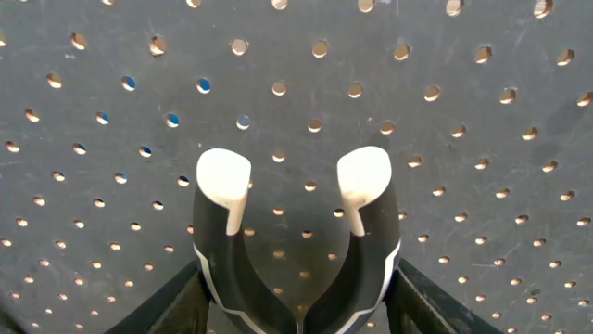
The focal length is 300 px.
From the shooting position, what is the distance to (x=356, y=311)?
85 millimetres

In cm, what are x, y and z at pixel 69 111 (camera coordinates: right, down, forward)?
(-8.1, -2.1, 11.0)

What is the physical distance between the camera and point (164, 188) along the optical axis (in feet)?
0.409

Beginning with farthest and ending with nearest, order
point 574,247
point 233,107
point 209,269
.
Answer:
1. point 574,247
2. point 233,107
3. point 209,269

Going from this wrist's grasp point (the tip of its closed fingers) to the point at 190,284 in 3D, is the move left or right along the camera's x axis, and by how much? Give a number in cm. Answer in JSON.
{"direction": "left", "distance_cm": 2.6}

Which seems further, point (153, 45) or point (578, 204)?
point (578, 204)

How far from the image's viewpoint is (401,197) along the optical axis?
123mm

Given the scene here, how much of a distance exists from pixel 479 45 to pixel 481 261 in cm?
9.8

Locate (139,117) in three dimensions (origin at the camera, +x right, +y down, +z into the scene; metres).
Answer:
(-0.055, -0.019, 0.110)

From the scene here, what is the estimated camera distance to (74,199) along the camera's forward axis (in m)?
0.129

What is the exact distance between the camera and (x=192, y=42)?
97 mm

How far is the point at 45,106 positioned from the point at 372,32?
118 mm

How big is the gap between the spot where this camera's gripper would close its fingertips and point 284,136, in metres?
0.050

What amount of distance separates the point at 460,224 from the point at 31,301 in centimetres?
22.7

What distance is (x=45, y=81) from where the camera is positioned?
0.105 m

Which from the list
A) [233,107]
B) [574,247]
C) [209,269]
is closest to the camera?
[209,269]

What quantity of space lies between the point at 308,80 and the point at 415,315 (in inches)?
2.98

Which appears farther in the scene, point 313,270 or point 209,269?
point 313,270

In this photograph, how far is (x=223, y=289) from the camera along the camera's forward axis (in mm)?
83

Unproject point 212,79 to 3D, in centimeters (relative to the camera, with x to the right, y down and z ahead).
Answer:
(-2.6, -3.0, 10.3)

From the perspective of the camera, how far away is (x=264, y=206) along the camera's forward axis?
5.03 inches

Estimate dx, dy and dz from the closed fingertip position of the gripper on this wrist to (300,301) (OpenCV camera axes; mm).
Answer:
(5, 35, 62)

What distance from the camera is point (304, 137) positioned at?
112mm

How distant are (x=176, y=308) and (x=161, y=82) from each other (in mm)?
73

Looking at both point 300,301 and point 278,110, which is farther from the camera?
point 300,301

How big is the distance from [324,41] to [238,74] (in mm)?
30

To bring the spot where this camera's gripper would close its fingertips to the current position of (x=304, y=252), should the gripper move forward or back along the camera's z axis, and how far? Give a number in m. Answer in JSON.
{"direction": "forward", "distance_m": 0.044}
